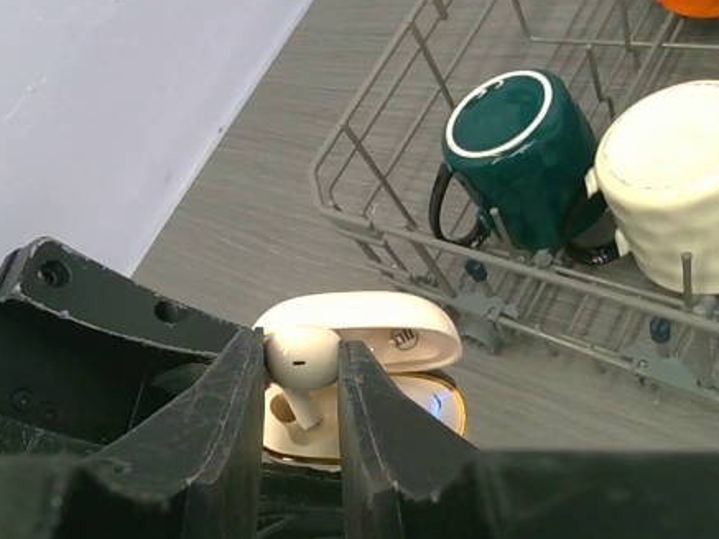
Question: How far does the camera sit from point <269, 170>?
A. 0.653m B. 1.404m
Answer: A. 0.653m

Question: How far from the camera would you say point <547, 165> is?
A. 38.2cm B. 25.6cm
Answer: A. 38.2cm

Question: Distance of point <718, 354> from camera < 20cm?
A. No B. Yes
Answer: A. No

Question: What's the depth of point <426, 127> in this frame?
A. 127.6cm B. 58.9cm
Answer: B. 58.9cm

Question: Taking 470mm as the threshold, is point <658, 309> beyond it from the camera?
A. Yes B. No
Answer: B. No

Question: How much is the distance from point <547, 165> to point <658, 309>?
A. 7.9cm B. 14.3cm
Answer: B. 14.3cm

